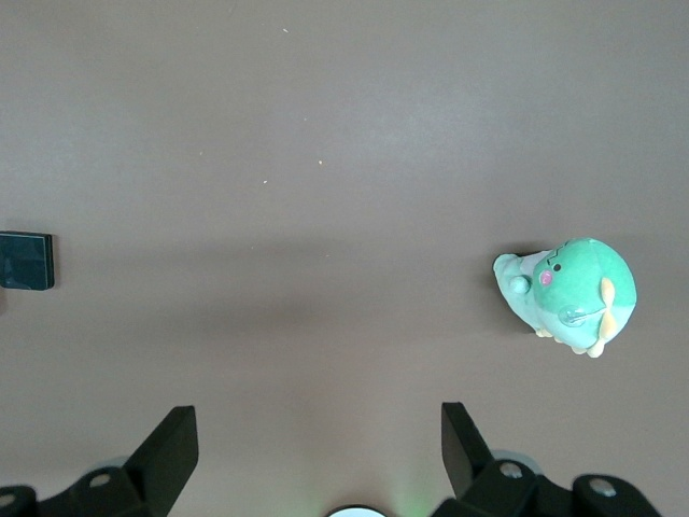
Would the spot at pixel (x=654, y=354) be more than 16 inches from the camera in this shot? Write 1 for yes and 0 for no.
1

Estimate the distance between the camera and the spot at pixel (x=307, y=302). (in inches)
~24.6 inches

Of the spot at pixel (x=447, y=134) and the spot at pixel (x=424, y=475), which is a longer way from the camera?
The spot at pixel (x=424, y=475)

